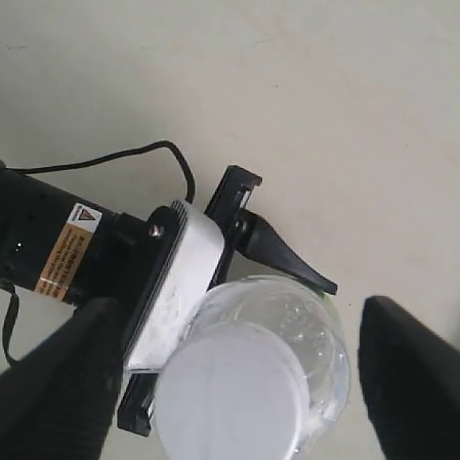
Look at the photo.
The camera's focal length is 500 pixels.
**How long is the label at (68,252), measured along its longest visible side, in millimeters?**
It's about 52 mm long.

